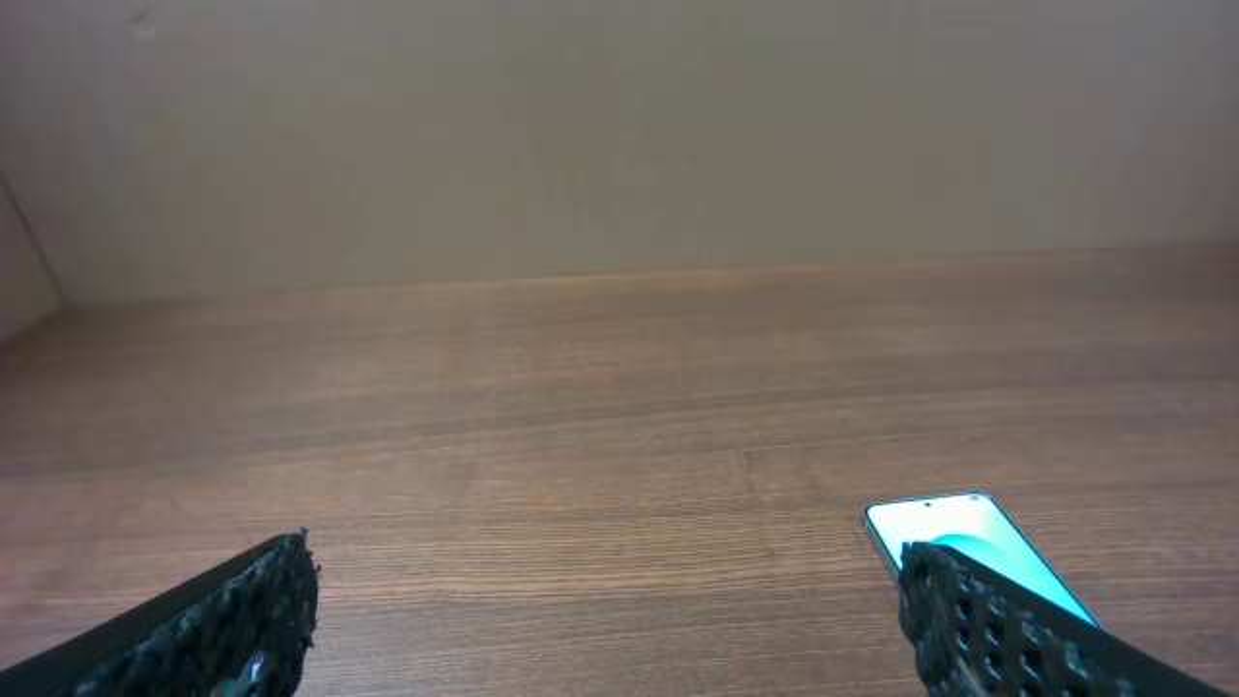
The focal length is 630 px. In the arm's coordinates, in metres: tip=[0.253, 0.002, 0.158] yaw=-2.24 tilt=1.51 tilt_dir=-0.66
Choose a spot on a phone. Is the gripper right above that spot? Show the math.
Phone: at (961, 521)
Spot straight below the gripper: below the image
Offset right in the image ≈ 0.164 m
Offset up in the image ≈ 0.167 m
Image right, in the arm's axes = (cos(yaw), sin(yaw)) = (cos(-2.24), sin(-2.24)) = (-0.620, -0.784)
Image up, in the arm's axes = (-sin(yaw), cos(yaw)) = (0.784, -0.620)
Move = offset right × image right + offset up × image up = 0.164 × (-0.620, -0.784) + 0.167 × (0.784, -0.620) = (0.029, -0.232) m
Goal = tip + move = (0.253, 0.002) + (0.029, -0.232) = (0.282, -0.230) m
Length of the move = √(0.029² + (-0.232)²) = 0.234 m
Lined up (within 0.02 m)? 0.234 ≥ 0.02, so no
